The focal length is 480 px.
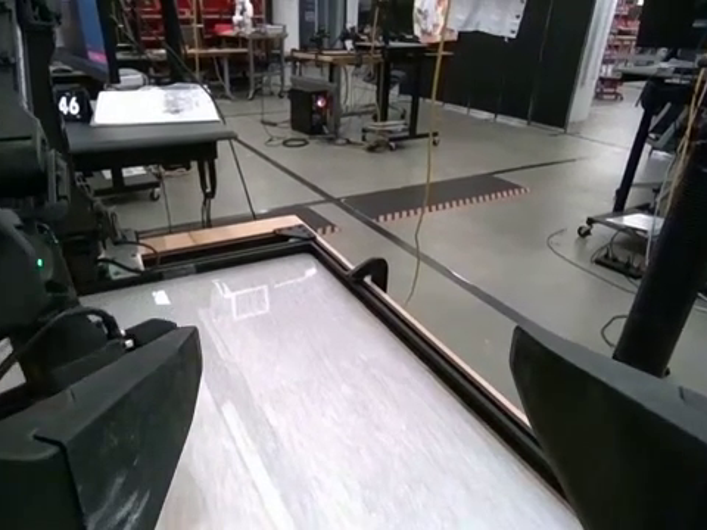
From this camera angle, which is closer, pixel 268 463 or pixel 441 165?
pixel 268 463

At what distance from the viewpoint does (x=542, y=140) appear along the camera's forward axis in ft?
17.84

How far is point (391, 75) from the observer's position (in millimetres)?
4982

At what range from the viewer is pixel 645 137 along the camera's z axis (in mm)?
3265

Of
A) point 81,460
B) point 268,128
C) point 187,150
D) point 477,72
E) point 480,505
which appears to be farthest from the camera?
point 477,72

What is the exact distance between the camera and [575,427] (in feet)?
0.29

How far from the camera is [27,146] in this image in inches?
12.43

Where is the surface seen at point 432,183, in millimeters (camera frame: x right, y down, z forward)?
(648, -685, 4083)

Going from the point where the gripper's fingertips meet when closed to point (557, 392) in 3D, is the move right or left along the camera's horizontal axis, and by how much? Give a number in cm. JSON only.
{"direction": "right", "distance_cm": 3.7}

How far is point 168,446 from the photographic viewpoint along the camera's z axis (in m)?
0.09

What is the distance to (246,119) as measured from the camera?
5.89 meters

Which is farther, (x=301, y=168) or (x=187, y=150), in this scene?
(x=301, y=168)

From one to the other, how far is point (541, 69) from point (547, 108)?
43.6 centimetres

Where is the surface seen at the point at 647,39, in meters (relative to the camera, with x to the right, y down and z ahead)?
(1.580, -1.225, 2.723)

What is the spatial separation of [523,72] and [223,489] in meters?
6.31

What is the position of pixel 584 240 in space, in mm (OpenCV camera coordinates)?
(1441, -153, 3138)

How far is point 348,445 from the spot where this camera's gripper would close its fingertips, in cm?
38.9

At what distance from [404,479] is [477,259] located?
2511 millimetres

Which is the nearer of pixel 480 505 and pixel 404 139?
pixel 480 505

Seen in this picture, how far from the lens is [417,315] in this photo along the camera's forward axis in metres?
2.28

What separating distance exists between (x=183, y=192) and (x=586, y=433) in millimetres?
3500

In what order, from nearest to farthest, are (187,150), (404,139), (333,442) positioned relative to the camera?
(333,442)
(187,150)
(404,139)

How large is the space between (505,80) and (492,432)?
6255 millimetres

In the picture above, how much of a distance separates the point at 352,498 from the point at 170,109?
1036 millimetres

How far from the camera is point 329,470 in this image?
437 mm

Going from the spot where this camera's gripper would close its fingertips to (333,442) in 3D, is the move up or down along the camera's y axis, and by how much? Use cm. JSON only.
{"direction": "down", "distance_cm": 15.4}

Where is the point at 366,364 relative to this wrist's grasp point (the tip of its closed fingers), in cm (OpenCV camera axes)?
(1.3, 10.0, 46.6)
